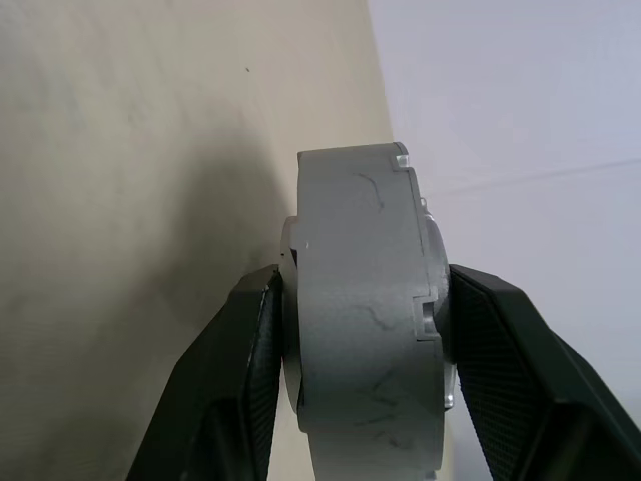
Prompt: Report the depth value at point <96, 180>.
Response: 8.8 centimetres

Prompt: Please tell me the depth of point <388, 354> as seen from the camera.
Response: 7.5 centimetres

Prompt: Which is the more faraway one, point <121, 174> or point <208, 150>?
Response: point <208, 150>

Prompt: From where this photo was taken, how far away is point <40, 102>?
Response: 7.9 centimetres

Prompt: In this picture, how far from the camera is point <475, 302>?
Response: 7.6 centimetres

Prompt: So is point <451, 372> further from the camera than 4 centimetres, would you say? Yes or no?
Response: yes

